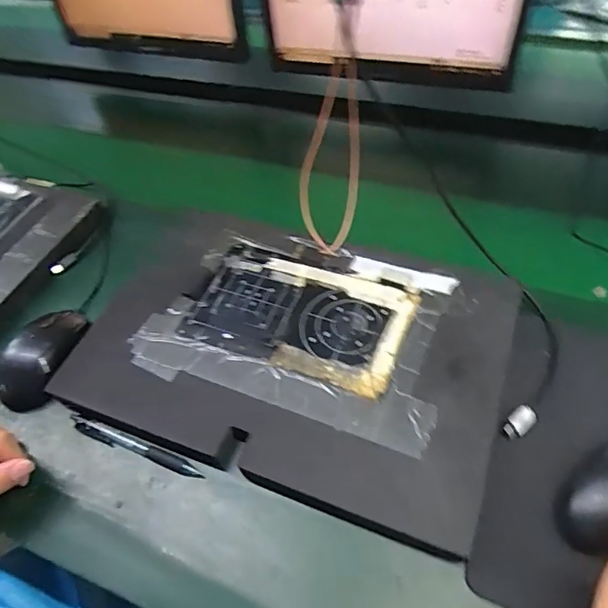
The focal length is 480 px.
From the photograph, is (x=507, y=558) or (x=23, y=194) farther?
(x=23, y=194)

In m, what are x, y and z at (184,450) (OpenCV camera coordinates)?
(-0.099, 0.122, 0.399)

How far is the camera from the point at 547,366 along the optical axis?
0.43m

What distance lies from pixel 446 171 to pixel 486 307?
319 millimetres

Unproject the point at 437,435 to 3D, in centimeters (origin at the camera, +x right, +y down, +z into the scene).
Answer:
(10.7, 10.5, 38.3)

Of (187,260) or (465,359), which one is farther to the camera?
(187,260)

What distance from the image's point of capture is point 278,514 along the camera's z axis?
37.9 cm

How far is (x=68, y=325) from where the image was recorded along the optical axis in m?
0.49

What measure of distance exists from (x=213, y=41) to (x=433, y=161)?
0.38 metres

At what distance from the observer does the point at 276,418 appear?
402 millimetres

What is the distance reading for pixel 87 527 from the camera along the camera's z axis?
0.38 metres

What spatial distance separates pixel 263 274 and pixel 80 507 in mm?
265

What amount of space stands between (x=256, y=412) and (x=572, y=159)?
1.862 ft

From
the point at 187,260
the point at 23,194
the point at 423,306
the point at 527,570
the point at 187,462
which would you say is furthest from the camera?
the point at 23,194

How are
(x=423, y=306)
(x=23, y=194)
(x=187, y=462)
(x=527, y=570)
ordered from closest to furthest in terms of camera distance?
(x=527, y=570), (x=187, y=462), (x=423, y=306), (x=23, y=194)

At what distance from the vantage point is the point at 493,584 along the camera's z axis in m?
0.34

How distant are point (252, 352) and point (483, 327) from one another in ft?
0.70

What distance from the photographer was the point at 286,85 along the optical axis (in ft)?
2.48

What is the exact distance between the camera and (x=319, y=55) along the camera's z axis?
686mm

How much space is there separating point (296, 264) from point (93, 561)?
313mm

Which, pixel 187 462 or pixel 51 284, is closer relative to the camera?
pixel 187 462

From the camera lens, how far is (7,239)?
0.55 metres

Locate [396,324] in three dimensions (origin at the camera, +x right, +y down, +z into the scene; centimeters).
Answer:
(8.6, 1.9, 44.7)
